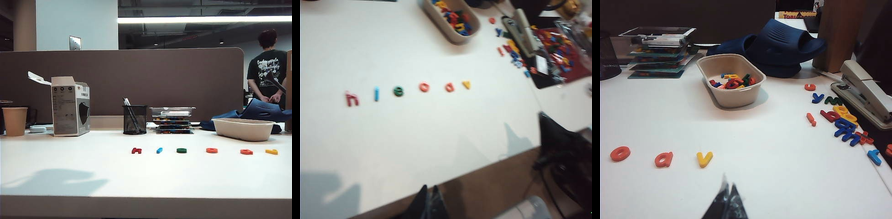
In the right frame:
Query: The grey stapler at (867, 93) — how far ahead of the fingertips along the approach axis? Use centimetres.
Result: 27.2
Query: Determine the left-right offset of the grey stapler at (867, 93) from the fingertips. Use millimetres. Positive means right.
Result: 214
